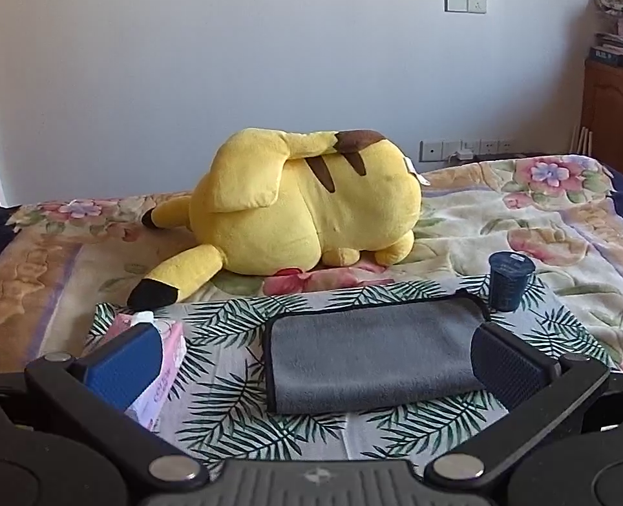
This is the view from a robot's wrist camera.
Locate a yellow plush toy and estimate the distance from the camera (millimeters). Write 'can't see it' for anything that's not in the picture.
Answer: column 309, row 211, 726 mm
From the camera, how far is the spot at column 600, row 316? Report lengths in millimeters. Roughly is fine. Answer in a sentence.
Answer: The distance between the camera and the spot at column 600, row 316 comes out to 613 mm.
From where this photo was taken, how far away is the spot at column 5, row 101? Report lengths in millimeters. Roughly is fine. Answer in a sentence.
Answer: From the look of it, the spot at column 5, row 101 is 1464 mm from the camera.
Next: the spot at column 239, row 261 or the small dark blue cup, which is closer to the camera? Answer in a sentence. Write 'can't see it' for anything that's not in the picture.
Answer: For the spot at column 239, row 261 versus the small dark blue cup, closer to the camera is the small dark blue cup.
